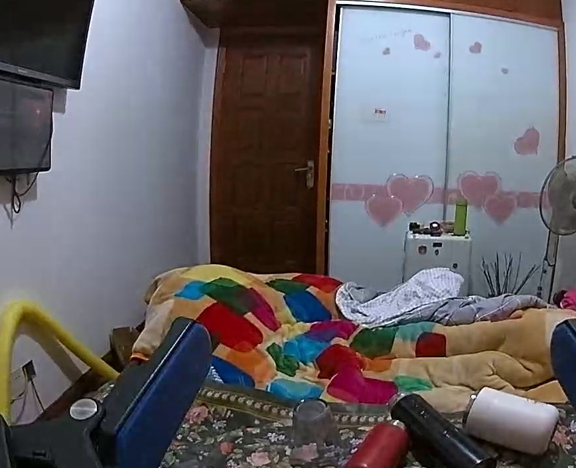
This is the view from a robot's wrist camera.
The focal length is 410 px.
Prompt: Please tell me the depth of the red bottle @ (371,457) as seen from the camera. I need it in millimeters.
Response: 470 mm

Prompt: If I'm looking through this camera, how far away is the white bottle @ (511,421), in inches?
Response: 18.9 in

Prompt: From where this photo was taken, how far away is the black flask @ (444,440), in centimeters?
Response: 48.3 cm

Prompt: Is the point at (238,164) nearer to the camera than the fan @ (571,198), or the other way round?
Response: The fan @ (571,198)

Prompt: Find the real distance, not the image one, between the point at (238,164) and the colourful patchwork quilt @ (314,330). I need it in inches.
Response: 83.9 in

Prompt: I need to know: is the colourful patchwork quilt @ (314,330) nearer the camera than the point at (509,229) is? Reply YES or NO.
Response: YES

